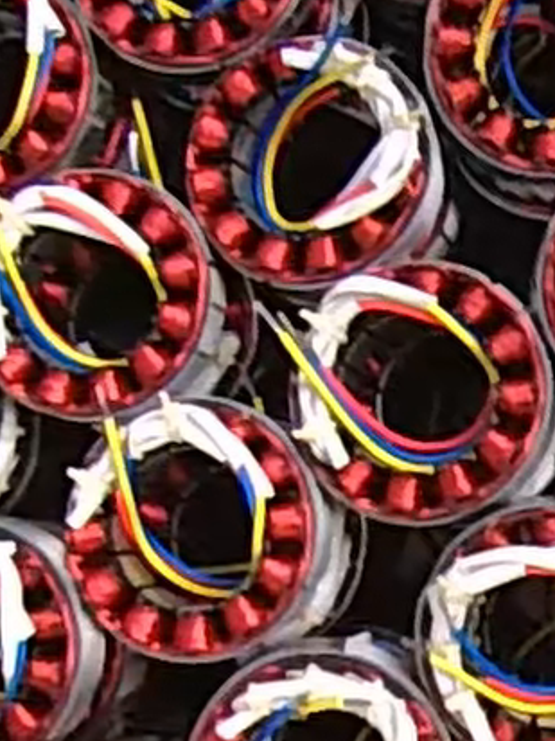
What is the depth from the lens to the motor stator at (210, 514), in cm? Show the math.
Edge pixels: (65, 537), (354, 537)
Physical span across the line of sight ≈ 10.0 cm
Span in the image = 354 − 65 = 289 px
Focal length ≈ 1330 px
Depth = focal length × physical span ÷ span in the image = 1330 × 10.0 ÷ 289 = 46.0 cm
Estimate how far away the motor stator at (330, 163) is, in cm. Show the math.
Edge pixels: (183, 163), (443, 163)
Physical span across the line of sight ≈ 9.1 cm
Span in the image = 443 − 183 = 260 px
Depth = focal length × physical span ÷ span in the image = 1330 × 9.1 ÷ 260 = 46.5 cm
